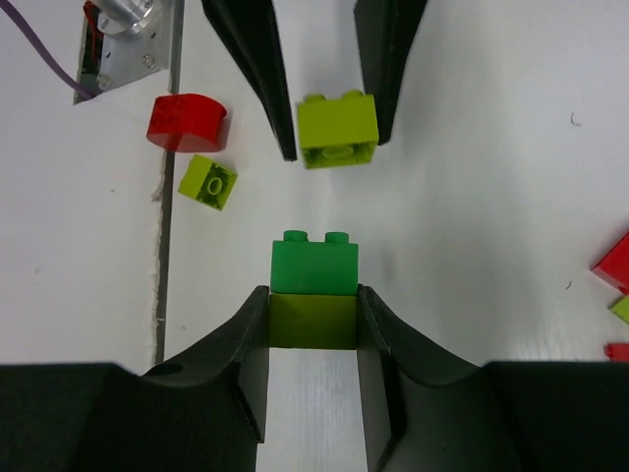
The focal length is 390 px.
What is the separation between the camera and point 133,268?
317mm

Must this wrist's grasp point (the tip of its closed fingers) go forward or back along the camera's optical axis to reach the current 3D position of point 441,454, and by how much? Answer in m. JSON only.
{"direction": "back", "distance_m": 0.093}

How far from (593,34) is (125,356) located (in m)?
0.382

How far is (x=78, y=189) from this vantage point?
1.202ft

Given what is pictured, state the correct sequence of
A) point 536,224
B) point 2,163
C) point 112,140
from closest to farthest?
point 536,224
point 112,140
point 2,163

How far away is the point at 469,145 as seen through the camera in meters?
0.234

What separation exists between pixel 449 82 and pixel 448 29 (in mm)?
40

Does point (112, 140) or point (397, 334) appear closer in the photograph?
point (397, 334)

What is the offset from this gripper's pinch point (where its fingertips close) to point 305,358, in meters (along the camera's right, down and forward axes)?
(-0.008, 0.054, 0.099)

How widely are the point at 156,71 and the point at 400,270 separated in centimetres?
29.3

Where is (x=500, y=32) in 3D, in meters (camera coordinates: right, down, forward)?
(0.112, -0.130, 0.240)

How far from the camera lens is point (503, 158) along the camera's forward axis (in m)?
0.224

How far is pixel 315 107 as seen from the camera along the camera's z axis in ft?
0.501

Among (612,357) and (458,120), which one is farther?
(458,120)

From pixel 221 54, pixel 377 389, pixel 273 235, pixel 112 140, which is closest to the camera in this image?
pixel 377 389

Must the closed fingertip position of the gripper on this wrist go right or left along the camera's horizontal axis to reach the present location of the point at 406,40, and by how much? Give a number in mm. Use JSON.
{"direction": "right", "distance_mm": 34}

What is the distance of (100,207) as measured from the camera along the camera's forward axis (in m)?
0.348

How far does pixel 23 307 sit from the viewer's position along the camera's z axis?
1.192ft

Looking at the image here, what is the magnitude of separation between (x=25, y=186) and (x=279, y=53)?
0.400 meters

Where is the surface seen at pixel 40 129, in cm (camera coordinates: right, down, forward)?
(-30.4, -12.1, 41.4)

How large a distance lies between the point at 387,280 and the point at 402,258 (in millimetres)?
16

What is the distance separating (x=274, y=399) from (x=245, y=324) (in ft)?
0.547

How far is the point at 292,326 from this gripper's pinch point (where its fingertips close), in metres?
0.017

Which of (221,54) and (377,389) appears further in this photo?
(221,54)

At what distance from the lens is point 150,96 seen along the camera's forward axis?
1.158 feet

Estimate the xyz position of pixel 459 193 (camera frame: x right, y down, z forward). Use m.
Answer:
(0.082, -0.028, 0.231)

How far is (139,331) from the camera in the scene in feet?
0.990
